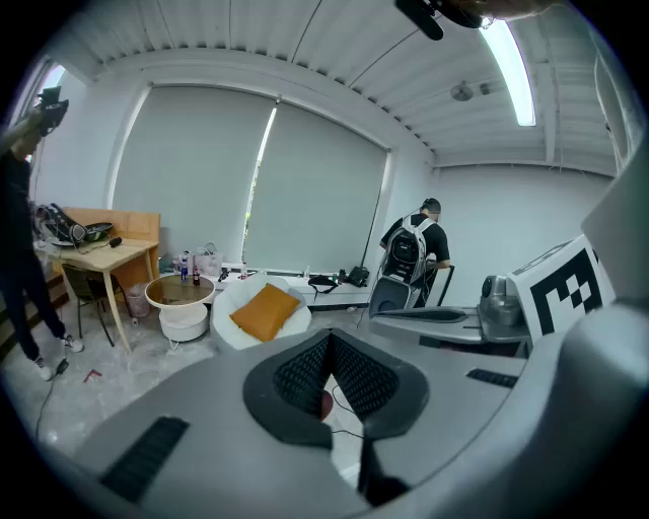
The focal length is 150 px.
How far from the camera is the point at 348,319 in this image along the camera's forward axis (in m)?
1.997

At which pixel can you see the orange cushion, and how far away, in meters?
(267, 310), 1.192 meters

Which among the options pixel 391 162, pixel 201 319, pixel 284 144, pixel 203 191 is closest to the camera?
pixel 201 319

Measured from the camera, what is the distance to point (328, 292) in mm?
1963

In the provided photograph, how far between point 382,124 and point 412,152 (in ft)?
2.361

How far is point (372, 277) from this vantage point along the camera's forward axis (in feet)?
7.560

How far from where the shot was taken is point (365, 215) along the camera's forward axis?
2.232 metres

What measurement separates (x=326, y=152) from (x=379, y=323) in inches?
83.08

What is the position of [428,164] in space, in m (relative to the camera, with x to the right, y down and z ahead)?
(1.870, -1.682, 2.241)

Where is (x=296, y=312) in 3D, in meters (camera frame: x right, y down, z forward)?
(-0.281, 0.537, 1.379)

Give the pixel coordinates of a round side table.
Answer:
(181,295)

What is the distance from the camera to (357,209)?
214.0 cm

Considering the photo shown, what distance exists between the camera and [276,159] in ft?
4.967

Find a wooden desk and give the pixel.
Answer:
[102, 257]

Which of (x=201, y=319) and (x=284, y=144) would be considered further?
(x=284, y=144)

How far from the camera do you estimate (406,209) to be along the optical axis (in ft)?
7.365

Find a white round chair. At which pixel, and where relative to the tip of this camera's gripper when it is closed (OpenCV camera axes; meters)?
(225, 322), offset (-0.793, 0.468, 0.899)

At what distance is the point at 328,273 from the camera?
7.265 ft

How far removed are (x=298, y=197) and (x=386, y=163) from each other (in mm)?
1556

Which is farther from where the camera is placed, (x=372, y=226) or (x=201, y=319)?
(x=372, y=226)

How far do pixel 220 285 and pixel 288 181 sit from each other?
4.535 feet
